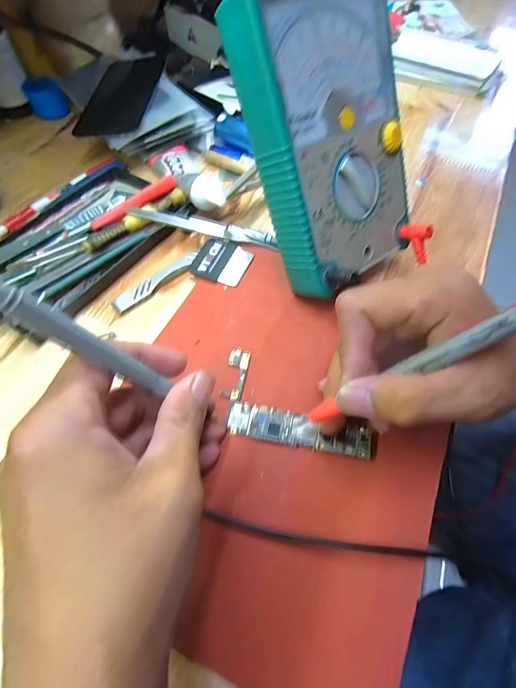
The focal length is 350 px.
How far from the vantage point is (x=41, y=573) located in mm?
102

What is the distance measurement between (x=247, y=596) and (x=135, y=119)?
1.749ft

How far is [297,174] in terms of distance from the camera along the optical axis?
0.643 feet

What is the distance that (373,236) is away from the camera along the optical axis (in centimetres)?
24.6

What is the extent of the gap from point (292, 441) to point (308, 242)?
0.12m

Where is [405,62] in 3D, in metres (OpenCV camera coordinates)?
(0.196, -0.374, 0.461)

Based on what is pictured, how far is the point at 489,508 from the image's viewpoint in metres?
0.34

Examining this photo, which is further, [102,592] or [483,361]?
[483,361]

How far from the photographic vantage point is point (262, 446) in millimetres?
202

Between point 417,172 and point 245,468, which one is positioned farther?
point 417,172

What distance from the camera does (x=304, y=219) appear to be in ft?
0.68

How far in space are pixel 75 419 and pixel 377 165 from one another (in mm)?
237

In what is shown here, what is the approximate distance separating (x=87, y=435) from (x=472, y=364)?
0.16 metres

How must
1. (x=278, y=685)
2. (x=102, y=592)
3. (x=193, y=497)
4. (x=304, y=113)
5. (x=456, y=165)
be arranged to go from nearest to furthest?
(x=102, y=592) < (x=193, y=497) < (x=278, y=685) < (x=304, y=113) < (x=456, y=165)

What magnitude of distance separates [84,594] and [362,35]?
0.984ft

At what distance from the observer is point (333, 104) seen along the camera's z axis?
205 millimetres

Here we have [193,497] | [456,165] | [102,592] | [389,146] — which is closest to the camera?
[102,592]

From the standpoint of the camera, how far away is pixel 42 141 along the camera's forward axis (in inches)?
15.33

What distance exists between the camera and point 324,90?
0.20 meters

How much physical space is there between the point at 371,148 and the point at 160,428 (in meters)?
0.22

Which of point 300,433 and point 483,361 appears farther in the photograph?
point 300,433

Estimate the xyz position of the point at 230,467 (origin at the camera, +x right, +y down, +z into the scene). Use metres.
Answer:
(-0.015, 0.070, 0.195)

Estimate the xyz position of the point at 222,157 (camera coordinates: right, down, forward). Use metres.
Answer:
(-0.037, -0.192, 0.355)
